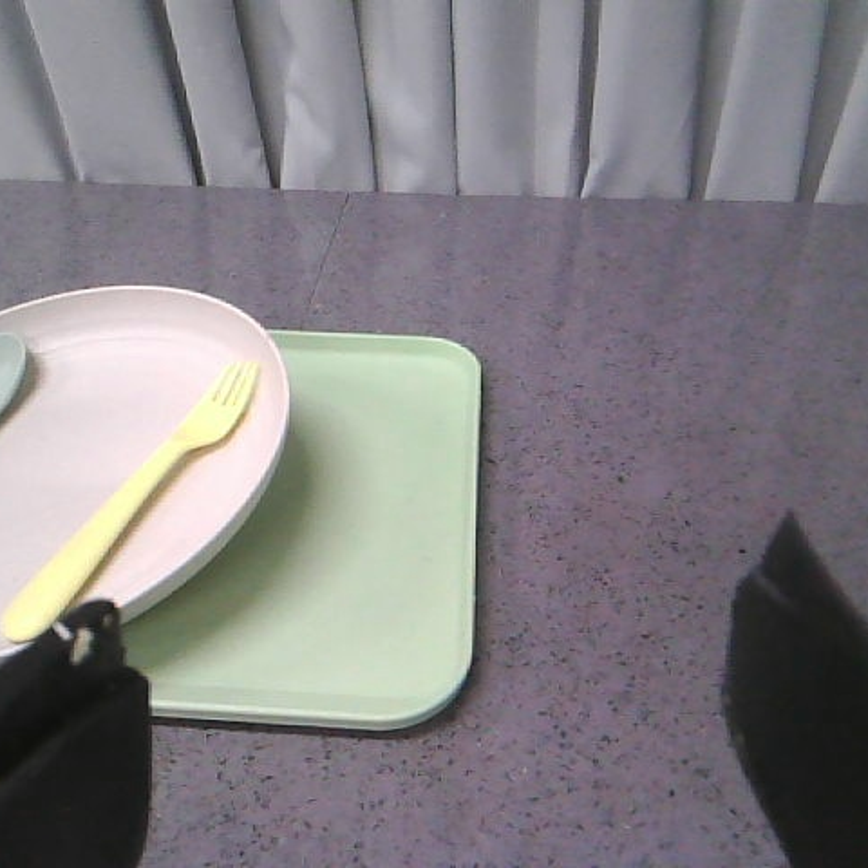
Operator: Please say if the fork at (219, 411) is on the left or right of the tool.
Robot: left
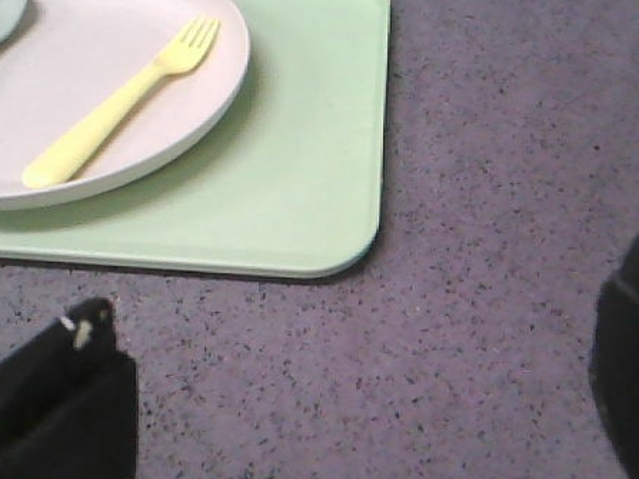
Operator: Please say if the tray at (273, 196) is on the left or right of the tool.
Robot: left
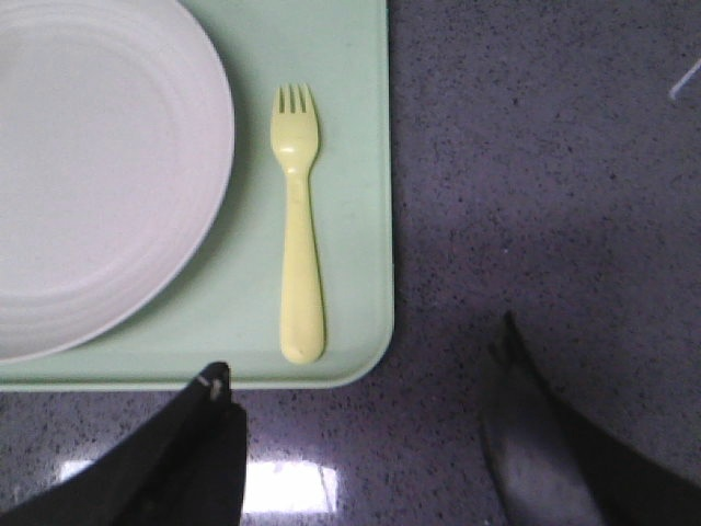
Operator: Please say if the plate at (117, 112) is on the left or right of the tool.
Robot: left
